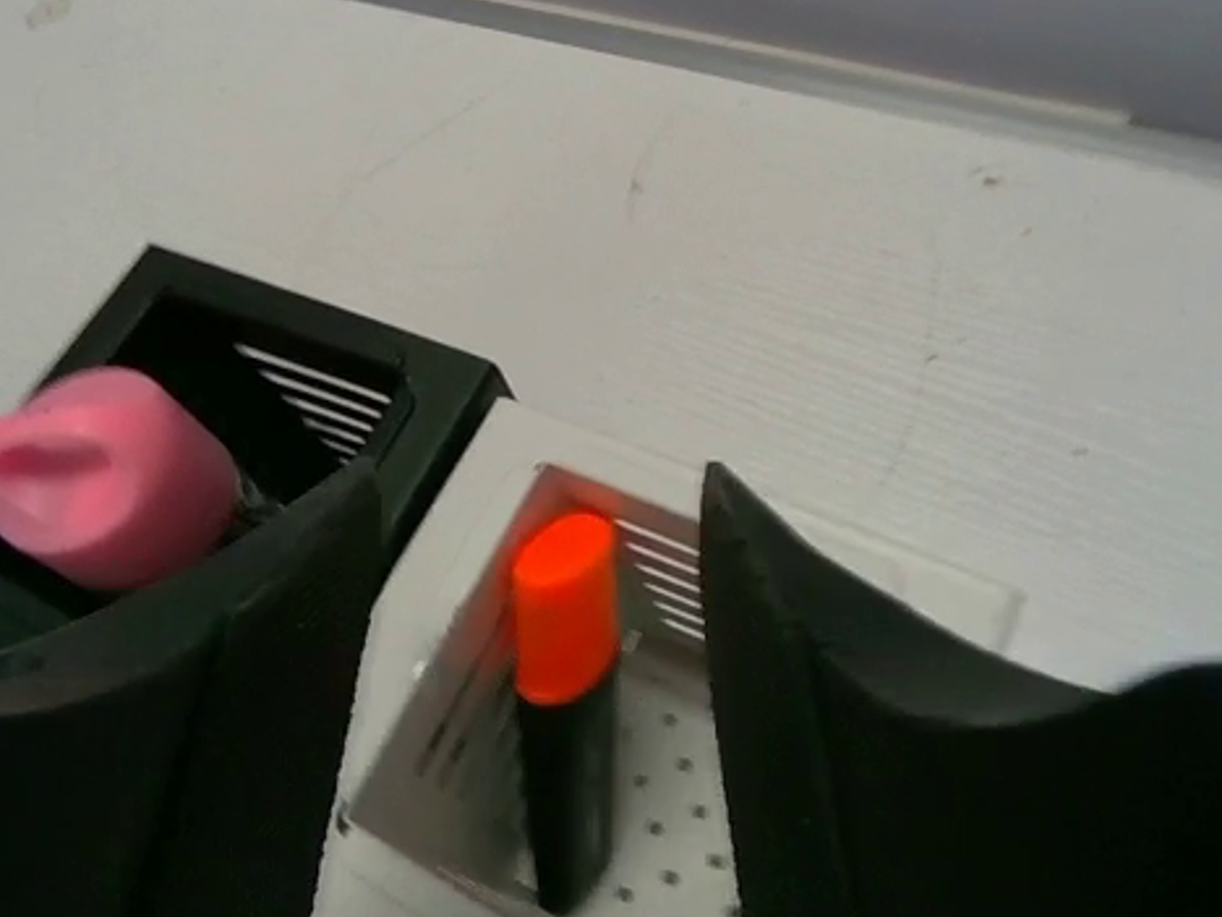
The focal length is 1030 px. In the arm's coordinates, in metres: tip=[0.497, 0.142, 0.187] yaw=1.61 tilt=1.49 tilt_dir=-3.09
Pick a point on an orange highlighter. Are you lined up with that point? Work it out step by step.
Orange highlighter: at (565, 568)
Spot straight below the gripper: (678, 771)
Error right in the picture: about -0.007 m
Error up in the picture: about 0.009 m
Picture right, in the arm's axes = (cos(yaw), sin(yaw)) = (cos(1.61), sin(1.61)) = (-0.039, 0.999)
Picture up, in the arm's axes = (-sin(yaw), cos(yaw)) = (-0.999, -0.039)
Move = error right * picture right + error up * picture up = -0.007 * (-0.039, 0.999) + 0.009 * (-0.999, -0.039) = (-0.009, -0.007) m
New position = tip + move = (0.497, 0.142) + (-0.009, -0.007) = (0.488, 0.135) m
Length of the move = sqrt((-0.009)^2 + (-0.007)^2) = 0.011 m
Lined up (within 0.02 m)? 0.011 < 0.02, so yes
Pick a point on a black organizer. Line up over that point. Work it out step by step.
Black organizer: at (309, 385)
Spot straight below the gripper: (678, 771)
Error right in the picture: about -0.076 m
Error up in the picture: about 0.071 m
Picture right, in the arm's axes = (cos(yaw), sin(yaw)) = (cos(1.61), sin(1.61)) = (-0.039, 0.999)
Picture up, in the arm's axes = (-sin(yaw), cos(yaw)) = (-0.999, -0.039)
Move = error right * picture right + error up * picture up = -0.076 * (-0.039, 0.999) + 0.071 * (-0.999, -0.039) = (-0.068, -0.079) m
New position = tip + move = (0.497, 0.142) + (-0.068, -0.079) = (0.429, 0.063) m
Length of the move = sqrt((-0.068)^2 + (-0.079)^2) = 0.104 m
Lined up before moving (within 0.02 m)? 0.104 >= 0.02, so no
